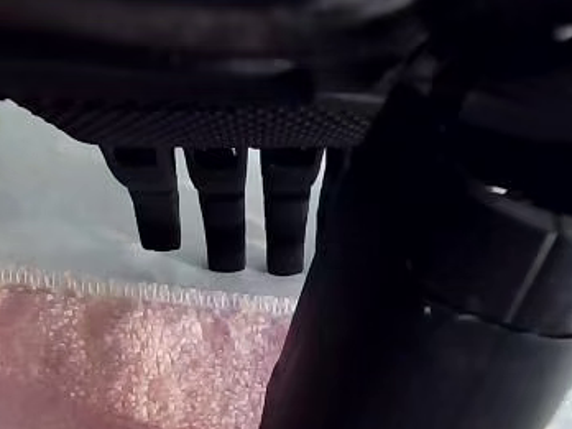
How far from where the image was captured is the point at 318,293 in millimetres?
61

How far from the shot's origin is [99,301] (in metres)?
0.159

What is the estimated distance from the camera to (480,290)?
0.146 feet

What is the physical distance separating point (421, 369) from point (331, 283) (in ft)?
0.049

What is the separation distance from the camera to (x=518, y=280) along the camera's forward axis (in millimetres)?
43

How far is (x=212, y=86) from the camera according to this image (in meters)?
0.058

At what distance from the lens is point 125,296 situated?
6.37 inches

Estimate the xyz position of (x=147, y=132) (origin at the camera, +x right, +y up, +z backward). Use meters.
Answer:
(-0.020, 0.011, -0.076)

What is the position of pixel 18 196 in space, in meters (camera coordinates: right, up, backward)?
(-0.111, 0.006, -0.216)

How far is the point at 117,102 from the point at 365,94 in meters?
0.029

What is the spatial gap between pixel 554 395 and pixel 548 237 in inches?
0.96

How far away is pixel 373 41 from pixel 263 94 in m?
0.013

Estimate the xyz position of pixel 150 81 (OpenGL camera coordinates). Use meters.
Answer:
(-0.014, 0.014, -0.057)

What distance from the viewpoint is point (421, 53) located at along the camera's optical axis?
0.052 meters

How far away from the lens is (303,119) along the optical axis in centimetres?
6.9

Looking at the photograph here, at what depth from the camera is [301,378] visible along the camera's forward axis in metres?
0.062
